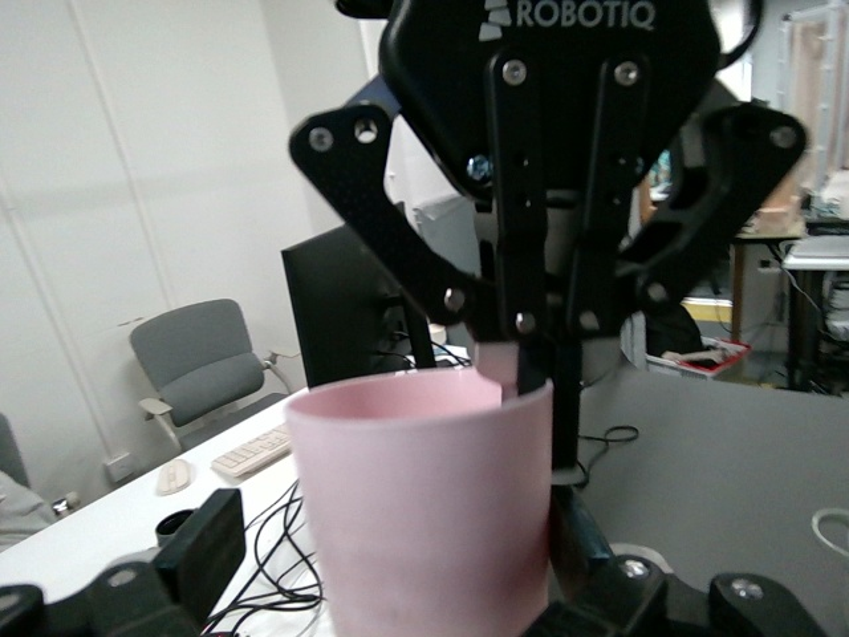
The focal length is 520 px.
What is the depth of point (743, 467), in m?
0.81
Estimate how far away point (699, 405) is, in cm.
100.8
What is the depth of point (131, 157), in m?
2.04
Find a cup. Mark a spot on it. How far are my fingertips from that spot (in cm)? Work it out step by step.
Where the fingertips would meet: at (396, 518), depth ≈ 16.4 cm
Cup: at (426, 474), depth ≈ 11.2 cm
Ahead = object depth − fingertip depth = 11.2 − 16.4 = -5.2 cm
Right of the fingertips ≈ 1.0 cm
Down from the fingertips ≈ -3.0 cm
Total distance = √(ahead² + right² + down²) = √((-5.2)² + 1.0² + (-3.0)²) = 6.1 cm
